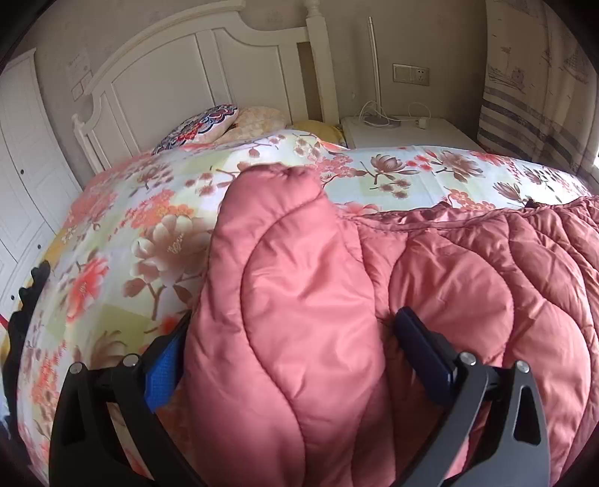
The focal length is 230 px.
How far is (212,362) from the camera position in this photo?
7.2 centimetres

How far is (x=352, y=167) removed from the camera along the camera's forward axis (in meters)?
0.29

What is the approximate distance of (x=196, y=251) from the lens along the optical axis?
0.17 m

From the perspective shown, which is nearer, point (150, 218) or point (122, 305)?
point (122, 305)

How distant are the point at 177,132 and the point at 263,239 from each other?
0.83 m

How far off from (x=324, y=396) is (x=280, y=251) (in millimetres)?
60

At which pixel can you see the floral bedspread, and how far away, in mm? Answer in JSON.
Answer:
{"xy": [149, 209], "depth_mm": 204}

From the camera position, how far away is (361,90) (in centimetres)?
76.5

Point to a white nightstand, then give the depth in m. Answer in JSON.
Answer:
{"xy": [404, 131], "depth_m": 0.696}

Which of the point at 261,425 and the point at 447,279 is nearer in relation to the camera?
the point at 261,425

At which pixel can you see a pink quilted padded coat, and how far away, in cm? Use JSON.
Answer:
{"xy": [467, 270], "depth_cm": 10.3}

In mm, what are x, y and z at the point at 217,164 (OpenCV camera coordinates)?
(-94, -95, 246)

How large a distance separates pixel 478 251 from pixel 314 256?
0.10 metres

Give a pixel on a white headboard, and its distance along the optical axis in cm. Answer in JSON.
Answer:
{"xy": [179, 75], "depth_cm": 68.5}

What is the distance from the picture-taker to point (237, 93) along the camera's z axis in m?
0.78

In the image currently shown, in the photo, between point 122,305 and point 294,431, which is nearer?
point 294,431

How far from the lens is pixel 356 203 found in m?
0.24

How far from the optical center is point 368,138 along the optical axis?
68.3 cm

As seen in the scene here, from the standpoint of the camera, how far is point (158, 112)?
800mm

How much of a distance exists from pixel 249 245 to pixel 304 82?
0.91 m

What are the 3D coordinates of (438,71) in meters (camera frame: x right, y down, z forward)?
(0.594, -0.740, 0.632)
